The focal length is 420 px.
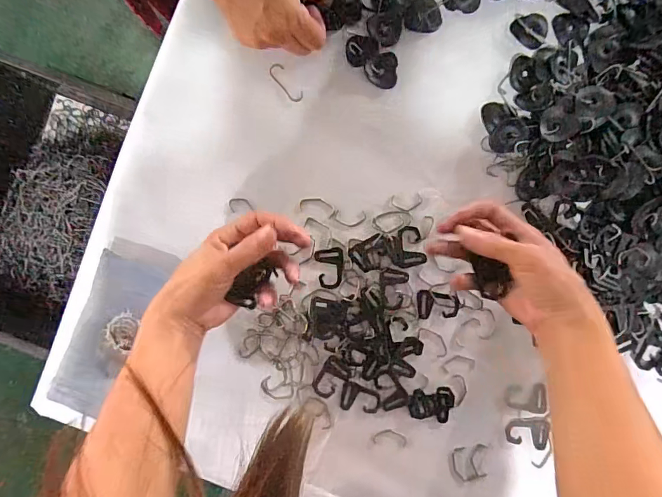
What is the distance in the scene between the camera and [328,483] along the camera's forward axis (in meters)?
0.434

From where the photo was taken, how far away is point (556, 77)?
16.47 inches

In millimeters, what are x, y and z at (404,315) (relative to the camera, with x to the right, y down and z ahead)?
(77, 70, 434)

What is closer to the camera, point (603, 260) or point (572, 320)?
point (572, 320)

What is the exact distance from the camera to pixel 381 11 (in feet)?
1.394

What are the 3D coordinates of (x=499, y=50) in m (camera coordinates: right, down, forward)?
(0.174, -0.204, 0.429)

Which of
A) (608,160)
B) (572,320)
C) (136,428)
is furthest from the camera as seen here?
(608,160)

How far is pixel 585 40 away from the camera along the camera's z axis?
42.2 cm

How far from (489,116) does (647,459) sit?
319 millimetres

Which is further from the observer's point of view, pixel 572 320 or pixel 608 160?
pixel 608 160

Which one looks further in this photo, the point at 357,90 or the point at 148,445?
the point at 357,90

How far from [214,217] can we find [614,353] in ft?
1.218

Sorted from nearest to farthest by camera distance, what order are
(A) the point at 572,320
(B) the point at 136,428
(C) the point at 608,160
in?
(B) the point at 136,428 < (A) the point at 572,320 < (C) the point at 608,160

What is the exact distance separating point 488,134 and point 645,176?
15.2cm

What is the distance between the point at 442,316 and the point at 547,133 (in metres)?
0.207

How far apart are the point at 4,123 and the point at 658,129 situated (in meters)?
0.791

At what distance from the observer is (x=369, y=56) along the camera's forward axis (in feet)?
1.413

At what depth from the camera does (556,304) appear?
0.318 meters

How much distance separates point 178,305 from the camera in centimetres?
32.1

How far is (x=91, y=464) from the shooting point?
0.258 meters

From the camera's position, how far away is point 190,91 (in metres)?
0.423

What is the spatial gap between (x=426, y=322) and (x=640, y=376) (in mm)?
224

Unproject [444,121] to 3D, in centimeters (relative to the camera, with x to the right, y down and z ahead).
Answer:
(11.8, -13.2, 43.2)
